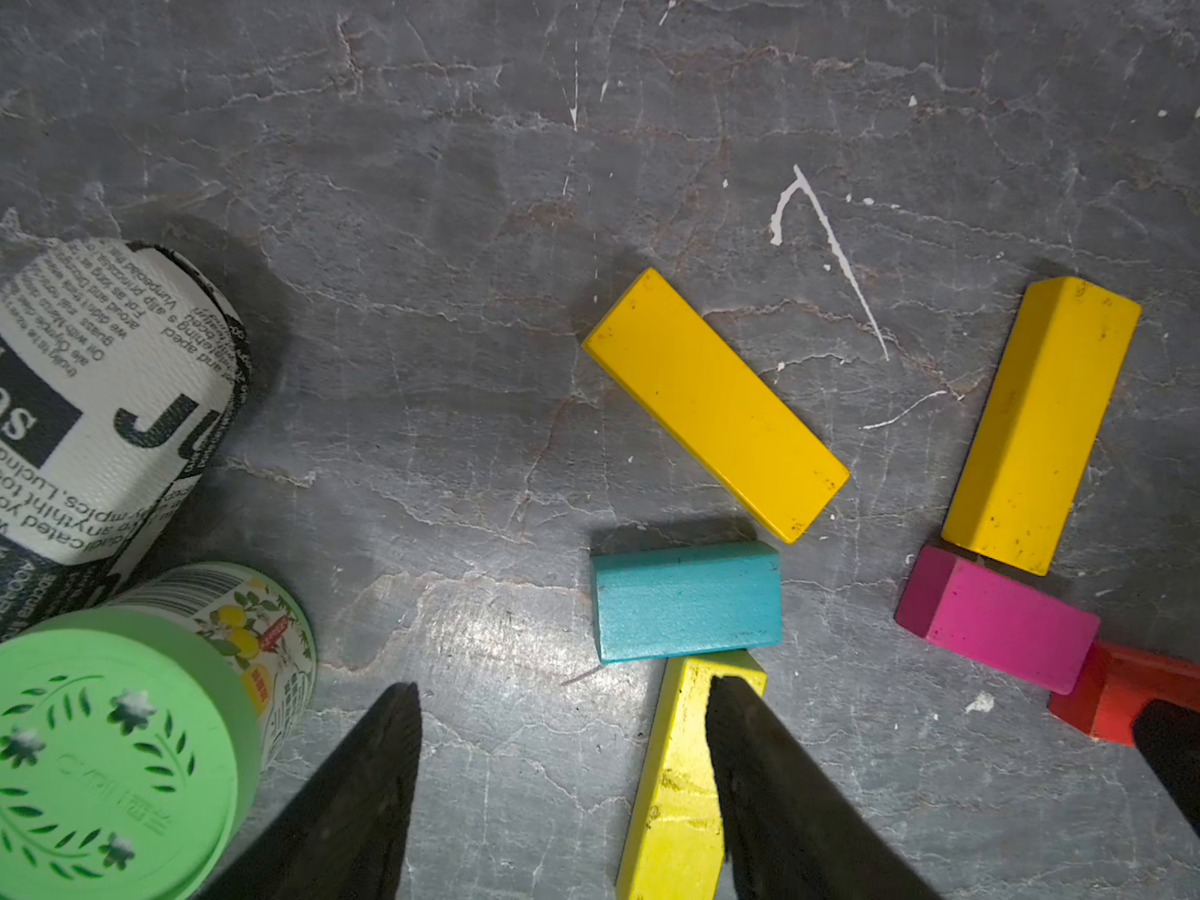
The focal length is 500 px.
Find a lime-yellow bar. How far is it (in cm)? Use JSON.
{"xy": [674, 832], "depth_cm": 16.7}
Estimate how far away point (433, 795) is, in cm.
17.3
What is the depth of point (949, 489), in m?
0.182
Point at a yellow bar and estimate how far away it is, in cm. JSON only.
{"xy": [1074, 326], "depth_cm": 16.6}
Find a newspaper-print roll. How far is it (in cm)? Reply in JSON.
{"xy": [19, 479], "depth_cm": 11.8}
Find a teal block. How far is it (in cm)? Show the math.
Location: (684, 601)
Edge pixels: (597, 610), (780, 591)
Size in pixels = √((780 − 597)² + (610 − 591)²) = 184 px
True size ≈ 6.0 cm
Depth = focal length × true size ÷ size in pixels = 500 × 6.0 ÷ 184 = 16.3 cm
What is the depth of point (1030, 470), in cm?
16.8
